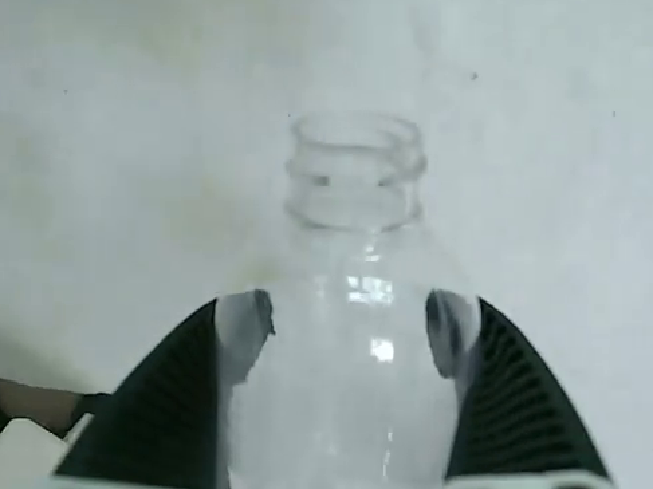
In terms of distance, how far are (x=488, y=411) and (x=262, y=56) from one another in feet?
0.386

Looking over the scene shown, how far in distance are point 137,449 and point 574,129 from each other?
5.58 inches

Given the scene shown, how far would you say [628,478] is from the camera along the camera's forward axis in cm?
23.2

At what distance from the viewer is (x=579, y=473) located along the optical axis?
80mm

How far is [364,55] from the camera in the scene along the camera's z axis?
16.7 centimetres

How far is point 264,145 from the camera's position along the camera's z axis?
183 millimetres

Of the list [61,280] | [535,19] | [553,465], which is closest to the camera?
[553,465]

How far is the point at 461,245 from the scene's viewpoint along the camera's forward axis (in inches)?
7.49

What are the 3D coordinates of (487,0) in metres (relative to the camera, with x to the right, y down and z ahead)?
(0.043, -0.065, 0.158)

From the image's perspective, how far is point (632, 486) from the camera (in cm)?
23.4

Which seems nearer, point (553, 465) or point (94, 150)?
point (553, 465)

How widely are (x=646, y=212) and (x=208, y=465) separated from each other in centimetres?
15.2

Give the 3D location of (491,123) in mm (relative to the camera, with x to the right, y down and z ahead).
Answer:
(48, -35, 172)

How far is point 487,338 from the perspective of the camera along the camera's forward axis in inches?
4.57

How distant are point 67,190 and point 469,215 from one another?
127 millimetres

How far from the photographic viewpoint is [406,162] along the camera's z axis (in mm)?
179

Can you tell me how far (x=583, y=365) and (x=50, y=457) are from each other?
0.648 ft

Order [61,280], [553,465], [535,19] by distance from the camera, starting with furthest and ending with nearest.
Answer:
[61,280]
[535,19]
[553,465]

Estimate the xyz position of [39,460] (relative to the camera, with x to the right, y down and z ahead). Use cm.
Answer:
(-10.6, 8.0, 23.2)

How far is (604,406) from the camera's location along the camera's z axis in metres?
0.215

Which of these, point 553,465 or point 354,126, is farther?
point 354,126

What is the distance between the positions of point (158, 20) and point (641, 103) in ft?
0.447
